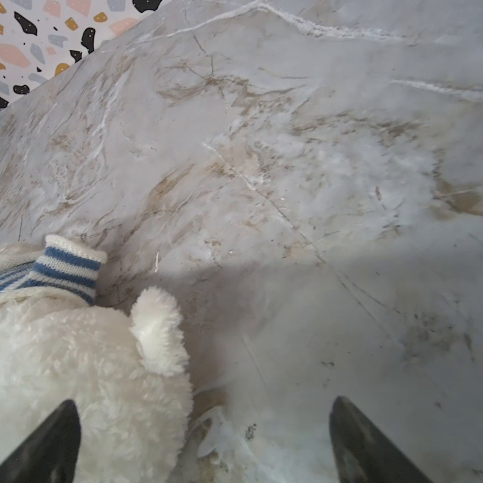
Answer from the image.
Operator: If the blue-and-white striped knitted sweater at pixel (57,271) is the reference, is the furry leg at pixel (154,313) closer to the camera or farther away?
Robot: closer
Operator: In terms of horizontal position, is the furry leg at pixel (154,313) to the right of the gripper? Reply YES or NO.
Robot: NO
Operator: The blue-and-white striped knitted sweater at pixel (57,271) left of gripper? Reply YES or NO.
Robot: YES
